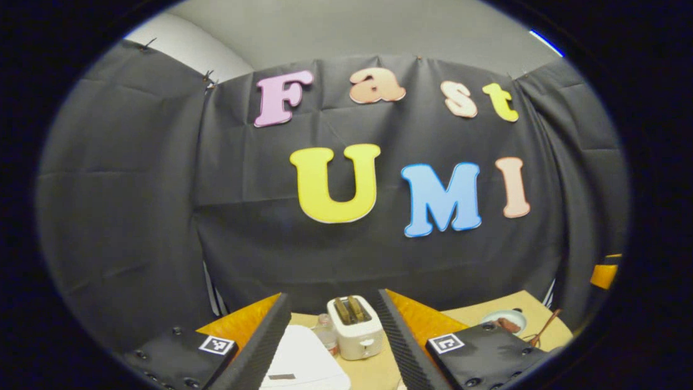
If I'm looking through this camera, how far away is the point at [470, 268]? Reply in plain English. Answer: The point at [470, 268] is at a depth of 707 mm.
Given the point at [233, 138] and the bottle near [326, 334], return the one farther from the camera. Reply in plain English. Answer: Looking at the point at [233, 138] and the bottle near [326, 334], the one further back is the point at [233, 138].
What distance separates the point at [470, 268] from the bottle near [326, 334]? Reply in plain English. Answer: The distance separating the point at [470, 268] and the bottle near [326, 334] is roughly 676 mm.
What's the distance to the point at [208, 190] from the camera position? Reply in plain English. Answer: The point at [208, 190] sits 786 mm from the camera.
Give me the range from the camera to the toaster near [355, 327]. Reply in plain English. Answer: The depth of the toaster near [355, 327] is 443 mm.
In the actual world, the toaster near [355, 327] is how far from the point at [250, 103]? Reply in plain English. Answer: As the crow flies, the toaster near [355, 327] to the point at [250, 103] is 1164 mm.
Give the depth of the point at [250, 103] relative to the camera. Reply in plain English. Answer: The estimated depth of the point at [250, 103] from the camera is 836 mm.
